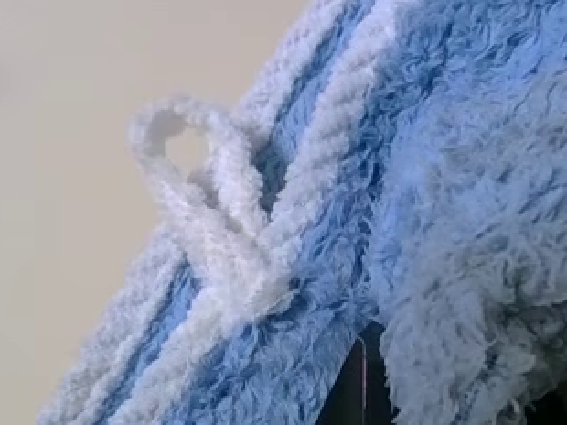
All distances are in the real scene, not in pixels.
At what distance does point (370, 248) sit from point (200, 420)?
0.04 m

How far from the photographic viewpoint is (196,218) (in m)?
0.13

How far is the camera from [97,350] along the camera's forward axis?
0.431 feet

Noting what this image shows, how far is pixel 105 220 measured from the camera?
0.19 meters

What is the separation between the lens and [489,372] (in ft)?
0.28

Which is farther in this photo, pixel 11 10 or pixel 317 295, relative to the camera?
pixel 11 10

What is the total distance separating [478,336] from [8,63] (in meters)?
0.21

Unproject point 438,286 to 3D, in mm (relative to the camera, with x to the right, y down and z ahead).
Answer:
(21, 10, 98)

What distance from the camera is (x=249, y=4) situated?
0.20 meters

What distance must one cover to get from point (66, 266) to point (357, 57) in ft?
0.32

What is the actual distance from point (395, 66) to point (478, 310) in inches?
2.13

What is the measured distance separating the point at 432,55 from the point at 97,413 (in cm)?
8.5

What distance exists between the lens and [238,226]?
0.427 feet

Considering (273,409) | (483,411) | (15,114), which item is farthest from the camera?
(15,114)

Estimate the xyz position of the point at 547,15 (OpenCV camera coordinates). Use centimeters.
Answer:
(4.5, -3.4, 12.2)

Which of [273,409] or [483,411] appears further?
[273,409]

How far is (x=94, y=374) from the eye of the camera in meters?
0.13

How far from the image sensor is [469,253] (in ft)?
0.32

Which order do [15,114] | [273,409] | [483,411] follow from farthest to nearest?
[15,114], [273,409], [483,411]

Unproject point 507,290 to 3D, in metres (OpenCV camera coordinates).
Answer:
(0.030, 0.010, 0.094)

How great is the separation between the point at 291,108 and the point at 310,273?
36 mm

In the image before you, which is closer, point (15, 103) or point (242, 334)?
point (242, 334)

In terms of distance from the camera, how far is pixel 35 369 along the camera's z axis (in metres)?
0.18
